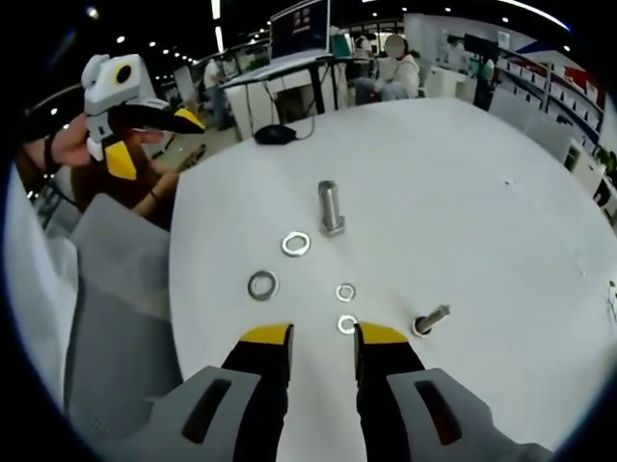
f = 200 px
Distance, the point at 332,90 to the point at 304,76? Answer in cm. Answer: Just about 32.6 cm.
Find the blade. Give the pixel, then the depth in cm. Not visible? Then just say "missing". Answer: missing
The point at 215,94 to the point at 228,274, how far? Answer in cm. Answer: That's roughly 360.6 cm.
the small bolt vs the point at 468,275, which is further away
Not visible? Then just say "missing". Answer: The farther one is the point at 468,275.
